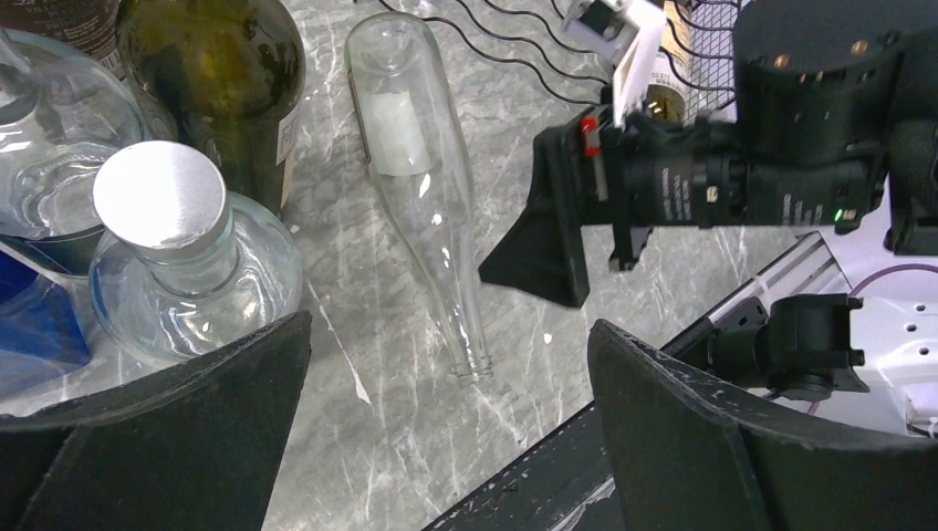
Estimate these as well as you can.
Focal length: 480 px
Question: With only the camera's flash as light, would the silver cap at pixel <160, 196> receive less flash light than the blue bottle at pixel <43, 349>?
A) no B) yes
Answer: A)

Question: Which half of the frame is the worse place to drop a tool that must not touch the silver cap at pixel <160, 196>, right or left?
A) right B) left
Answer: B)

Question: If you push the blue bottle at pixel <43, 349> sideways from its left side, as seen from the camera, does it move away from the gripper or toward the gripper?
A) away from the gripper B) toward the gripper
Answer: B)

Question: After mirroring the image left-to-right, which would appear higher, the silver cap at pixel <160, 196> or the blue bottle at pixel <43, 349>?
A) the silver cap B) the blue bottle
Answer: A)

